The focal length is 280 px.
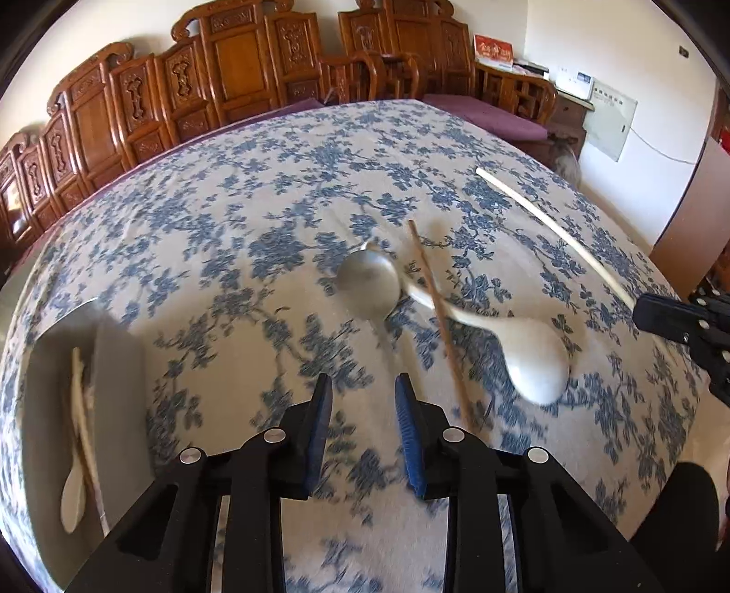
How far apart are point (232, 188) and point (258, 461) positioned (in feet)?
1.092

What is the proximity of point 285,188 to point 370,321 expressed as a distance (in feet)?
0.659

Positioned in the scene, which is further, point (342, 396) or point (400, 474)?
point (342, 396)

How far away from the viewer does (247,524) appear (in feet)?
0.140

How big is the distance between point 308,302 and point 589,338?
0.711 feet

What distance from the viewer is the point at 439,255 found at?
22.1 centimetres

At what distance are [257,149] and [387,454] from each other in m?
0.449

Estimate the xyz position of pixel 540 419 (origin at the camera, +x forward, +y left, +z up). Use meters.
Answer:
(0.136, -0.107, -0.073)

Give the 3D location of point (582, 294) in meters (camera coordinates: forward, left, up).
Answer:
(0.196, -0.191, 0.005)

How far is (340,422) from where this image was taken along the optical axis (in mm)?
143

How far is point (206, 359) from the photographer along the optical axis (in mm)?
167

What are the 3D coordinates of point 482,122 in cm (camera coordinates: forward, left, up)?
(76.0, -38.9, 58.9)

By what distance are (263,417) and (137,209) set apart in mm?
394

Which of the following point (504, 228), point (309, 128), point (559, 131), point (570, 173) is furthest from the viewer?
point (570, 173)

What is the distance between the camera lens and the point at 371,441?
0.446 ft

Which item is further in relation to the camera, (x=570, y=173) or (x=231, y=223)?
(x=570, y=173)

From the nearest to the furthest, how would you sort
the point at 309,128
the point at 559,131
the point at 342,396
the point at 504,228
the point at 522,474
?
the point at 522,474 → the point at 342,396 → the point at 504,228 → the point at 309,128 → the point at 559,131

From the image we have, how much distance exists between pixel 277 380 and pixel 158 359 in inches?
4.02

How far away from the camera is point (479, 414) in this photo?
0.143 metres

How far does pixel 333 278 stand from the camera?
20.8 centimetres

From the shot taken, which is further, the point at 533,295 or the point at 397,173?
the point at 397,173

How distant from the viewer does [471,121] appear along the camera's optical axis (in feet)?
2.479

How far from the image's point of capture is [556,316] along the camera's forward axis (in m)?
0.182
